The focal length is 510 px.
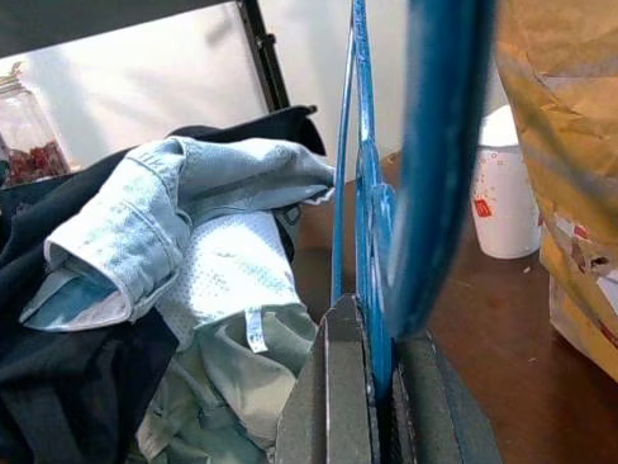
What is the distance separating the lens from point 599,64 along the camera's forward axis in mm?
200

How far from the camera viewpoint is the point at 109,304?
30.7 centimetres

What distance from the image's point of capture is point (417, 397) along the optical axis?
0.239 ft

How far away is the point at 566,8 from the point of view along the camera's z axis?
0.653 feet

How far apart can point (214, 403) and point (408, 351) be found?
0.970 ft

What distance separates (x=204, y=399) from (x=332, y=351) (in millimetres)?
291

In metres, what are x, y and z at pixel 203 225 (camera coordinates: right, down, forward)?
(-0.076, -0.005, 0.375)

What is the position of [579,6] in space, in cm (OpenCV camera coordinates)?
(10.5, -8.8, 19.6)

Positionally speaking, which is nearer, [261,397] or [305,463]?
[305,463]

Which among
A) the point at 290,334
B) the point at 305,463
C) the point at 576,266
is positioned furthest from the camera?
the point at 290,334

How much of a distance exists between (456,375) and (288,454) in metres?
0.03

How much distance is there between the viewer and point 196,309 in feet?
1.10

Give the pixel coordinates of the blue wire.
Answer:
(366,197)

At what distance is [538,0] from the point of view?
8.05 inches

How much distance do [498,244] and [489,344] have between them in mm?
137

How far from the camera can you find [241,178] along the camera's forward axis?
1.352 ft

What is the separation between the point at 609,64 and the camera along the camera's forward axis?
0.20m

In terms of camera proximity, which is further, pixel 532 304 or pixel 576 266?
pixel 532 304
